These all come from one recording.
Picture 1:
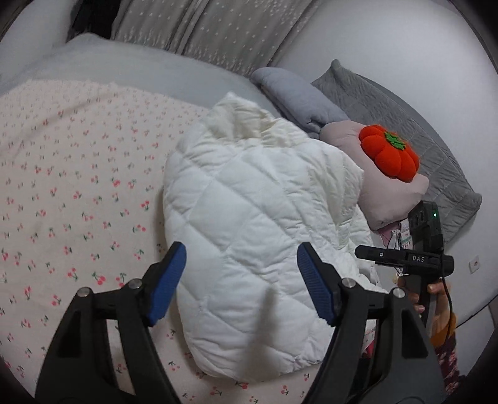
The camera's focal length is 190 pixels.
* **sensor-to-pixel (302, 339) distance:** 0.09 meters.
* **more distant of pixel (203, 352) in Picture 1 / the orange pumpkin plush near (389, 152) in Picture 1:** The orange pumpkin plush near (389, 152) in Picture 1.
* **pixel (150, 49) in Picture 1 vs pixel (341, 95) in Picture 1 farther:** Pixel (341, 95) in Picture 1.
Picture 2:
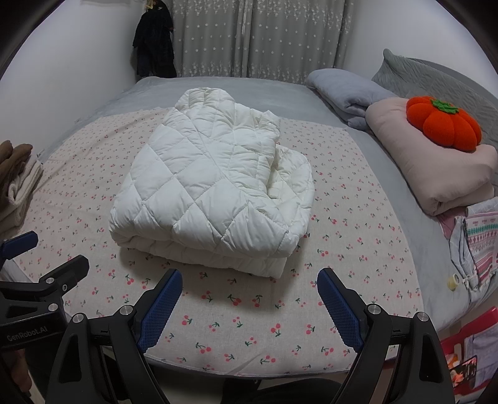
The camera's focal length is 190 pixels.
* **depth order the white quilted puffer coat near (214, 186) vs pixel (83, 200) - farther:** Pixel (83, 200).
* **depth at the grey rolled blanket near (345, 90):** 0.75 meters.
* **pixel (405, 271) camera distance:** 0.26 meters.
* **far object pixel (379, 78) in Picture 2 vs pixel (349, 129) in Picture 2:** Pixel (379, 78) in Picture 2.
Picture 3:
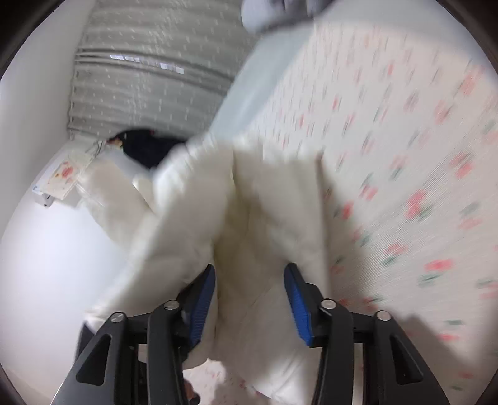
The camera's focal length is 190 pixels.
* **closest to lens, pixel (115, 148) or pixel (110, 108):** Pixel (110, 108).
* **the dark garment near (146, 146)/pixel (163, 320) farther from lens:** The dark garment near (146, 146).
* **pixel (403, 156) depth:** 0.09 meters.
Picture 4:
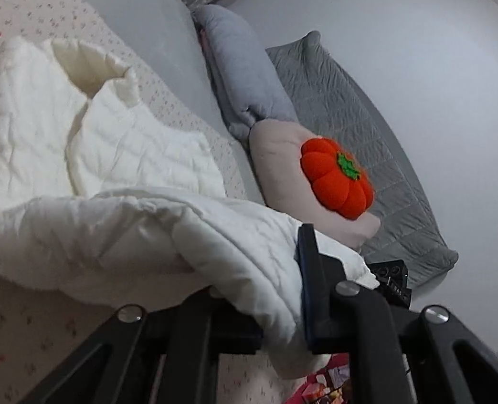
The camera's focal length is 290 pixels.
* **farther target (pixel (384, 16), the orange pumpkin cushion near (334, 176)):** Pixel (384, 16).
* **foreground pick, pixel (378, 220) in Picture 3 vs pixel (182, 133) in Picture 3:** Pixel (378, 220) in Picture 3.
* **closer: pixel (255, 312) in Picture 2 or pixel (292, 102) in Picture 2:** Pixel (255, 312) in Picture 2.
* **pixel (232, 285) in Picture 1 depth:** 0.11 meters.
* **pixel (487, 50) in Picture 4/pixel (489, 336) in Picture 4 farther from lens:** Pixel (487, 50) in Picture 4.
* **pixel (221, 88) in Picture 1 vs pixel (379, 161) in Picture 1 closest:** Pixel (379, 161) in Picture 1.
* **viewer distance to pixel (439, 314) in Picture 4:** 0.06 meters.
